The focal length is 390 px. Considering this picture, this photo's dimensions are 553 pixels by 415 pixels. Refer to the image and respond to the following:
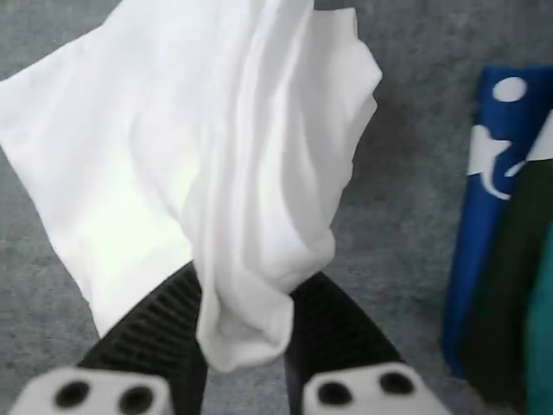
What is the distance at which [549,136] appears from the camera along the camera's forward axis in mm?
147

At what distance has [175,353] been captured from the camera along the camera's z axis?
0.087 metres

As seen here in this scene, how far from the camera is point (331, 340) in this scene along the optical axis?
91mm

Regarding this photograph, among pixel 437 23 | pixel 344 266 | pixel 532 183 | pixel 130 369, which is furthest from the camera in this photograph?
pixel 344 266

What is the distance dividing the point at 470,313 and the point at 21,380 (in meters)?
0.257

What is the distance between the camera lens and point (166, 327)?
9.3cm

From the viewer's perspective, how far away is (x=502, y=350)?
154 mm

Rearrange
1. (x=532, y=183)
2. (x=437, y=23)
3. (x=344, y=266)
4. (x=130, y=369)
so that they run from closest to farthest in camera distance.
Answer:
(x=130, y=369) → (x=532, y=183) → (x=437, y=23) → (x=344, y=266)

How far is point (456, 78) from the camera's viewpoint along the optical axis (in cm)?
17.8

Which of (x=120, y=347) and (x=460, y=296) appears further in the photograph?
(x=460, y=296)

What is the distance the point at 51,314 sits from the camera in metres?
0.226

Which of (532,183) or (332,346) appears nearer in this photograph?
(332,346)

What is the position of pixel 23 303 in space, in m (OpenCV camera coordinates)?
(-0.142, 0.057, 0.225)

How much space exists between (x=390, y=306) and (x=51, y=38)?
21.5 centimetres

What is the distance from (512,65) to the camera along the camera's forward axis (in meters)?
0.175

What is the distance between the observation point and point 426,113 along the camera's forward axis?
0.600 feet

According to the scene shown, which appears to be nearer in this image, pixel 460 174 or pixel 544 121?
pixel 544 121

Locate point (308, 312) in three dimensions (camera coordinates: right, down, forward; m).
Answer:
(0.009, 0.028, 0.099)

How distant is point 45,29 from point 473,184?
21.2 cm

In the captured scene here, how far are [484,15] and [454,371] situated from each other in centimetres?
16.8

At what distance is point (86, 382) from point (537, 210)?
0.157 metres

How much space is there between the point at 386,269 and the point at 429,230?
0.096 ft

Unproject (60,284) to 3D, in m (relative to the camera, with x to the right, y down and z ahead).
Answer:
(-0.118, 0.045, 0.220)
